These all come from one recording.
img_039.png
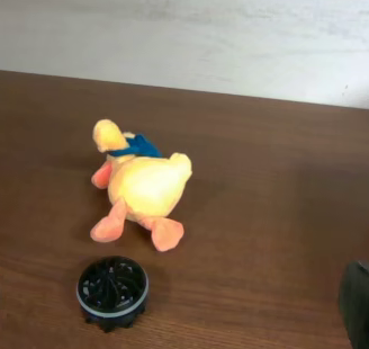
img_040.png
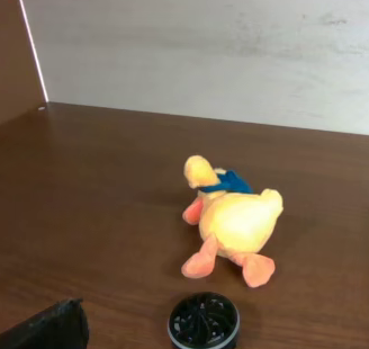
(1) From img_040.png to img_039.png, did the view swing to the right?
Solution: yes
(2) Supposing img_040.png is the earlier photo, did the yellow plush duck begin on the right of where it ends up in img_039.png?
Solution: yes
